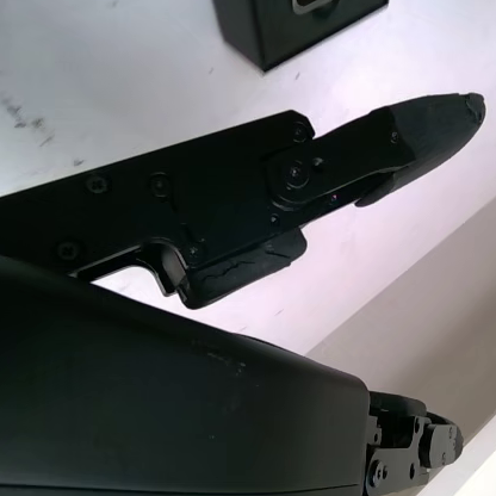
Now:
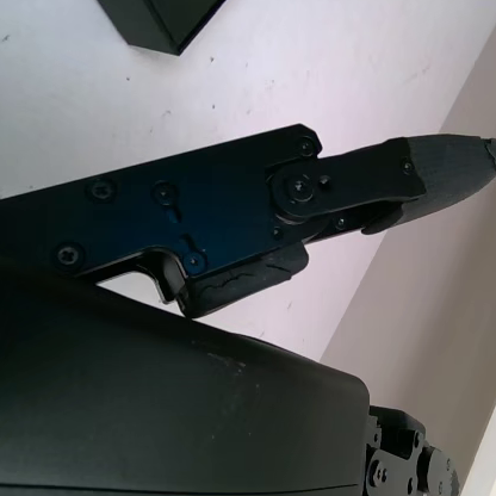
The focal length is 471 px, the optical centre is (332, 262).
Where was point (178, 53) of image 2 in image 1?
[265, 69]
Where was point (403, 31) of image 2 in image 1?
[491, 104]
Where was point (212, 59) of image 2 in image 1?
[298, 76]
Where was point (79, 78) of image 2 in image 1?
[168, 57]
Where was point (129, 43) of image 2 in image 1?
[226, 42]
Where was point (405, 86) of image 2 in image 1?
[473, 153]
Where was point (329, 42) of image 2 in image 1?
[415, 93]
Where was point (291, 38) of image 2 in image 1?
[380, 80]
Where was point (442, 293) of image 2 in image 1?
[431, 352]
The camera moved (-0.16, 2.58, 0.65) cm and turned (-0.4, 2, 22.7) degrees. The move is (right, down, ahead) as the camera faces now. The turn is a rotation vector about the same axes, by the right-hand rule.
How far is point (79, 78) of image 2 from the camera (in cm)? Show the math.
Match in image 1: (168, 57)
Lens distortion: small
With the camera's turn undone = (168, 57) rotated by (0.4, -2, -22.7) degrees = (81, 134)
Disparity in y = 134 - 78 = 56 px
Pixels from centre = 134 - 262 = -128 px
Depth = (focal length * move down - pixels from centre * move ahead) / disparity = (471 * 2.58 - (-128) * 0.65) / 56 = (1215.18 - (-83.2)) / 56 = 1298.38 / 56 = 23.2 cm
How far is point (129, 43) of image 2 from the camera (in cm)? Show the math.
Match in image 1: (226, 42)
Lens distortion: small
With the camera's turn undone = (226, 42) rotated by (0.4, -2, -22.7) degrees = (130, 98)
Disparity in y = 98 - 43 = 55 px
Pixels from centre = 98 - 262 = -164 px
Depth = (focal length * move down - pixels from centre * move ahead) / disparity = (471 * 2.58 - (-164) * 0.65) / 55 = (1215.18 - (-106.6)) / 55 = 1321.78 / 55 = 24.0 cm
